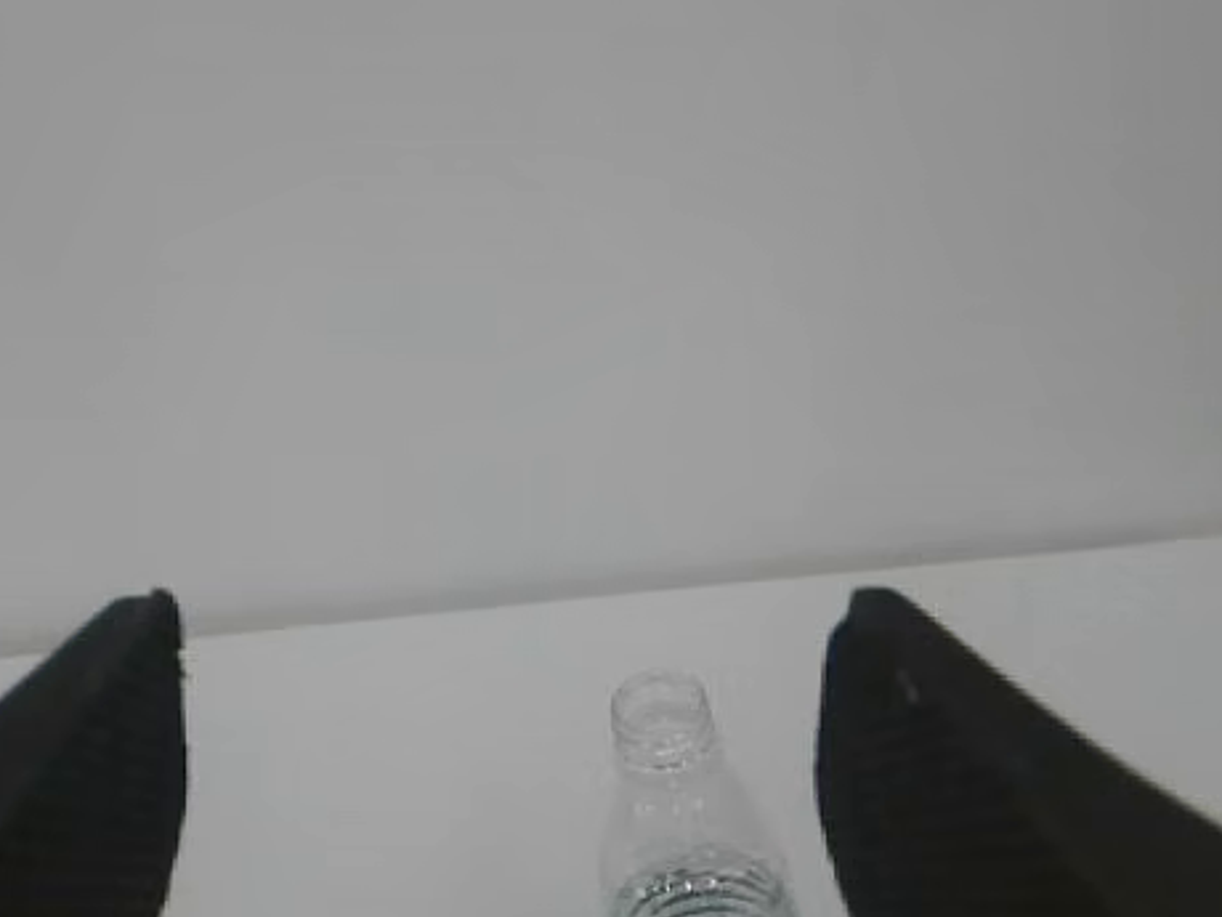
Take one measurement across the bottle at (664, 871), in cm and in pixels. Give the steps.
True span ≈ 5.4 cm
Opposite edges: (603, 881), (776, 853)
Span in pixels = √((776 - 603)² + (881 - 853)²) = 175 px
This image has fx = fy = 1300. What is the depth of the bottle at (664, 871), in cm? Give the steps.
Depth = focal length × true span / span in pixels = 1300 × 5.4 / 175 = 40.1 cm
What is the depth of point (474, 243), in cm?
64.7
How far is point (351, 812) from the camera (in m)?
0.62
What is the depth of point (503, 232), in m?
0.64
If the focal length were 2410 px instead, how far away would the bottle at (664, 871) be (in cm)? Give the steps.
Depth = focal length × true span / span in pixels = 2410 × 5.4 / 175 = 74.4 cm
